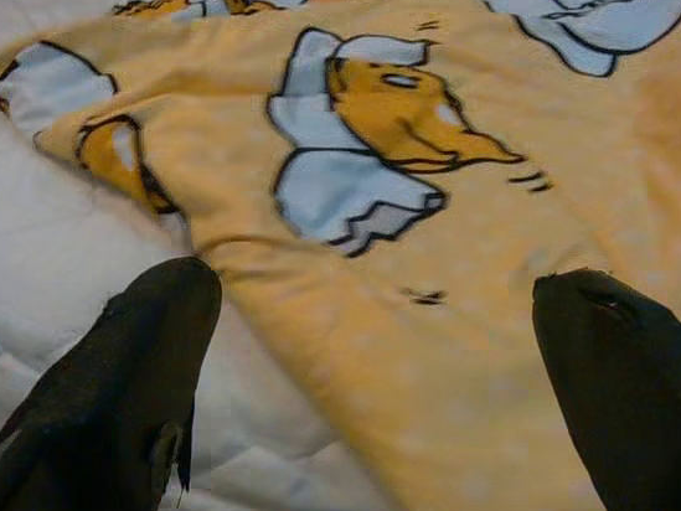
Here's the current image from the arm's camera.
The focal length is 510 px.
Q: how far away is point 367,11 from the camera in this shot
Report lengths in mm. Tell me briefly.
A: Around 531 millimeters.
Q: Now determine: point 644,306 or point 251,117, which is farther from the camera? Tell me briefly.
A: The farther one is point 251,117.
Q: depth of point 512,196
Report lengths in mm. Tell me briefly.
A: I'd estimate 340 millimeters.
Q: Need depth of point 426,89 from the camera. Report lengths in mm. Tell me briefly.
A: It's about 422 millimeters away.
